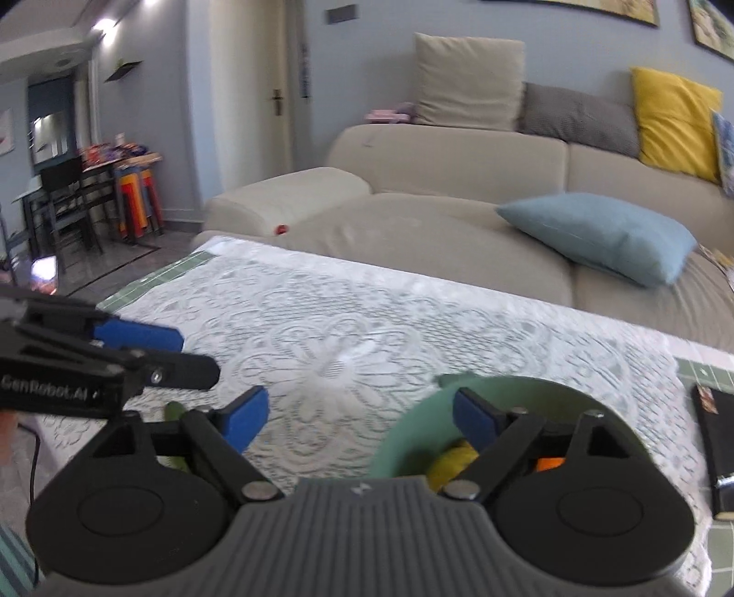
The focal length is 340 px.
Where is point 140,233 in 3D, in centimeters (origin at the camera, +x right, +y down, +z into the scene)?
(-179.4, -61.9, 233.3)

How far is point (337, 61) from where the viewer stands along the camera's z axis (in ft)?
4.517

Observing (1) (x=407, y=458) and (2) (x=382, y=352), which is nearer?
(1) (x=407, y=458)

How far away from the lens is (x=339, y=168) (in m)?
1.380

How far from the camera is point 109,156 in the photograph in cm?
227.6

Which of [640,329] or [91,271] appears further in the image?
[91,271]

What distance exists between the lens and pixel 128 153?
2027mm

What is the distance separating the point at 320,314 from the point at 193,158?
7.299ft

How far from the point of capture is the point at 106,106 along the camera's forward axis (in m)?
2.382

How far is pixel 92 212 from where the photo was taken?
116.54 inches

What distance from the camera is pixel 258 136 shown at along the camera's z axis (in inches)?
101.58

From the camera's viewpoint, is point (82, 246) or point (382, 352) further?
point (82, 246)

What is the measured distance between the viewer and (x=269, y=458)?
281 millimetres

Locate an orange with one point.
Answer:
[549,463]

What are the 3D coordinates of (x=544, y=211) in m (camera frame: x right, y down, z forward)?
(0.409, -0.219, 0.672)

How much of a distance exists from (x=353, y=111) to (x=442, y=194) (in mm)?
683

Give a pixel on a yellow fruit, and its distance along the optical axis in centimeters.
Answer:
(452, 463), 20.0 centimeters

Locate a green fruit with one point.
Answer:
(175, 412)

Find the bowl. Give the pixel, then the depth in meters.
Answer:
(412, 430), 0.224 meters

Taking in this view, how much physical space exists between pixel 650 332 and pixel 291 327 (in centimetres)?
56.8

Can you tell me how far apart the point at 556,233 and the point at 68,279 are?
3.005 metres
